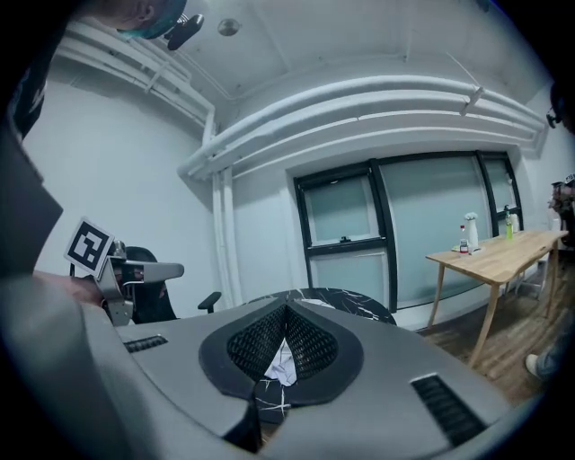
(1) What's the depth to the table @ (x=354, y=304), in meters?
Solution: 0.56 meters
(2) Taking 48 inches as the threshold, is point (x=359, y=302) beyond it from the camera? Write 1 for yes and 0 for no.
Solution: 0
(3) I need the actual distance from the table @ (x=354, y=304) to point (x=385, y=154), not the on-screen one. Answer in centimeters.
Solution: 144 centimeters
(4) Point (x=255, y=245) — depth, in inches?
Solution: 55 inches
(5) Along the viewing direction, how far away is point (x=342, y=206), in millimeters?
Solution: 1403 millimeters
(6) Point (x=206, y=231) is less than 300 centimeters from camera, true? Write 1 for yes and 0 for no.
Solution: 1
